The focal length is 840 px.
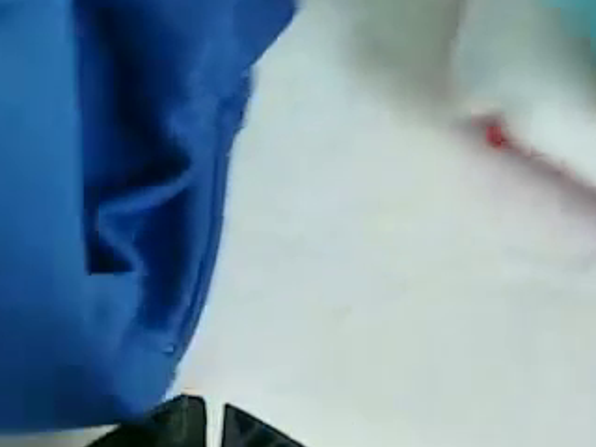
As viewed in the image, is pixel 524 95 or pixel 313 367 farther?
pixel 313 367

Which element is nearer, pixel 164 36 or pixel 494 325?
pixel 164 36

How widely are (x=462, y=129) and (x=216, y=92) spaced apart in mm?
48

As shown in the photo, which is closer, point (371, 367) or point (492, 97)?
point (492, 97)

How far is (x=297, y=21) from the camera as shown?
155mm

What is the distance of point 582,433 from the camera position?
15.6 cm

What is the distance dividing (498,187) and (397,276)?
0.025 metres

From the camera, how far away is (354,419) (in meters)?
0.149

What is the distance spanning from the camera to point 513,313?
15.6 cm

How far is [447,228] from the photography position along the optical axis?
6.13 inches

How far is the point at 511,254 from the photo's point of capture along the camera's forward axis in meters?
0.157

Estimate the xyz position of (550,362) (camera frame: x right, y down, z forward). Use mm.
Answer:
(46, 26, 156)

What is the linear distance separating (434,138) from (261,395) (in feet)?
0.185

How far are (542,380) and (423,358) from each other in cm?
2.3

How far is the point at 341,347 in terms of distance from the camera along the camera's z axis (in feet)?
0.493

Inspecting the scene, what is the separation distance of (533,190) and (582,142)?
35 mm

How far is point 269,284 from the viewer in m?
0.149

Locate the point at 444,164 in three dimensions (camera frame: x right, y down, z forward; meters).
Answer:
(0.027, -0.011, 0.157)

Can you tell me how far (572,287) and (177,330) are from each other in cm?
7.3

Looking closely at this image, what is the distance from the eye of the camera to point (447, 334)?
0.504ft

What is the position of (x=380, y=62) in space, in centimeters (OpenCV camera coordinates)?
(1.5, -2.9, 15.7)
